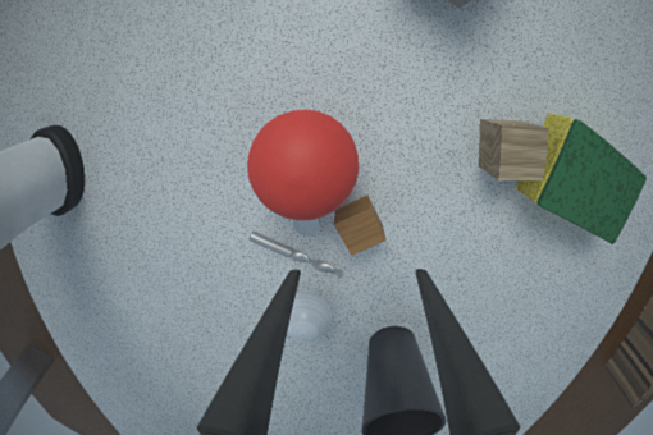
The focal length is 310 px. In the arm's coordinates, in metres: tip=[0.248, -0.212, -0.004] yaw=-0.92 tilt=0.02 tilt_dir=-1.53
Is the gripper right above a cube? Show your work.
Cube: at (359, 225)
Where the gripper would land: (356, 234)
Error right in the image ≈ 0.002 m
Error up in the image ≈ 0.006 m
Image right, in the arm's axes = (cos(yaw), sin(yaw)) = (cos(-0.92), sin(-0.92)) = (0.606, -0.796)
Image up, in the arm's axes = (-sin(yaw), cos(yaw)) = (0.796, 0.606)
Move = error right · image right + error up · image up = 0.002 · (0.606, -0.796) + 0.006 · (0.796, 0.606) = (0.006, 0.002) m
New position = tip + move = (0.248, -0.212) + (0.006, 0.002) = (0.254, -0.210) m
Length of the move = √(0.006² + 0.002²) = 0.006 m
Lined up (within 0.02 m)? 0.006 < 0.02, so yes
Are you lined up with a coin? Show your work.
Coin: at (306, 227)
Where the gripper would land: (356, 234)
Error right in the image ≈ -0.038 m
Error up in the image ≈ -0.007 m, after correcting for the viewing angle (in raw pixels, the point is above the landing spot)
Image right, in the arm's axes = (cos(yaw), sin(yaw)) = (cos(-0.92), sin(-0.92)) = (0.606, -0.796)
Image up, in the arm's axes = (-sin(yaw), cos(yaw)) = (0.796, 0.606)
Move = error right · image right + error up · image up = -0.038 · (0.606, -0.796) + (-0.007) · (0.796, 0.606) = (-0.029, 0.026) m
New position = tip + move = (0.248, -0.212) + (-0.029, 0.026) = (0.219, -0.186) m
Length of the move = √((-0.029)² + 0.026²) = 0.039 m
Lined up (within 0.02 m)? 0.039 ≥ 0.02, so no
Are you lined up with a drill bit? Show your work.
Drill bit: at (291, 252)
Where the gripper would land: (356, 234)
Error right in the image ≈ -0.050 m
Error up in the image ≈ -0.025 m
Image right, in the arm's axes = (cos(yaw), sin(yaw)) = (cos(-0.92), sin(-0.92)) = (0.606, -0.796)
Image up, in the arm's axes = (-sin(yaw), cos(yaw)) = (0.796, 0.606)
Move = error right · image right + error up · image up = -0.050 · (0.606, -0.796) + (-0.025) · (0.796, 0.606) = (-0.050, 0.025) m
New position = tip + move = (0.248, -0.212) + (-0.050, 0.025) = (0.198, -0.187) m
Length of the move = √((-0.050)² + 0.025²) = 0.056 m
Lined up (within 0.02 m)? 0.056 ≥ 0.02, so no
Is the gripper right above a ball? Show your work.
Ball: at (302, 164)
Where the gripper would land: (356, 234)
Error right in the image ≈ -0.026 m
Error up in the image ≈ 0.058 m
Image right, in the arm's axes = (cos(yaw), sin(yaw)) = (cos(-0.92), sin(-0.92)) = (0.606, -0.796)
Image up, in the arm's axes = (-sin(yaw), cos(yaw)) = (0.796, 0.606)
Move = error right · image right + error up · image up = -0.026 · (0.606, -0.796) + 0.058 · (0.796, 0.606) = (0.030, 0.056) m
New position = tip + move = (0.248, -0.212) + (0.030, 0.056) = (0.278, -0.156) m
Length of the move = √(0.030² + 0.056²) = 0.064 m
Lined up (within 0.02 m)? 0.064 ≥ 0.02, so no
